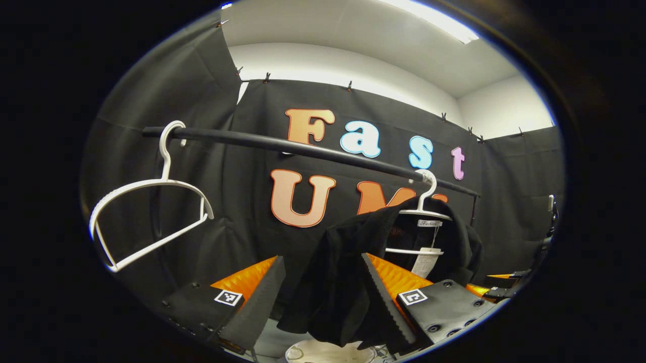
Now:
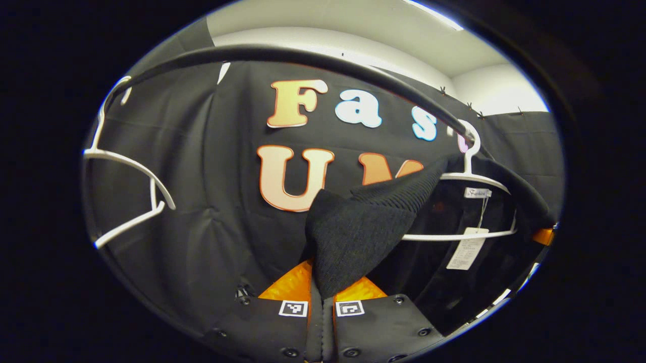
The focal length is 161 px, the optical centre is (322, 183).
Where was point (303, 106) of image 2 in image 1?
[312, 136]
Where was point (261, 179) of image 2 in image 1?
[272, 198]
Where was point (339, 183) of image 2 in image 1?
[339, 206]
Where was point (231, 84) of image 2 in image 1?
[250, 107]
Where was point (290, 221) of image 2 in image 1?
[295, 234]
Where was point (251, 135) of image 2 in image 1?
[266, 157]
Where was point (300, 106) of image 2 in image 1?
[309, 135]
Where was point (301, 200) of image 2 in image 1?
[305, 218]
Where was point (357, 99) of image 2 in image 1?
[360, 130]
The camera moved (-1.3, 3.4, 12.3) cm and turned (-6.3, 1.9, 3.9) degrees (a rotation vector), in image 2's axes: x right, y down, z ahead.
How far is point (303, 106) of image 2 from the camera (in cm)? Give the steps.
Same point in image 1: (312, 136)
Lens distortion: too large to triangulate
Depth by eye ≈ 67.3 cm
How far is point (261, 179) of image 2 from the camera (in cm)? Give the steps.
Same point in image 1: (272, 198)
Lens distortion: small
With the camera's turn undone = (272, 198) rotated by (6.3, -1.9, -3.9) degrees = (267, 184)
Shift in x = 267 - 261 = 6 px, too small to triangulate
Depth by eye ≈ 65.1 cm
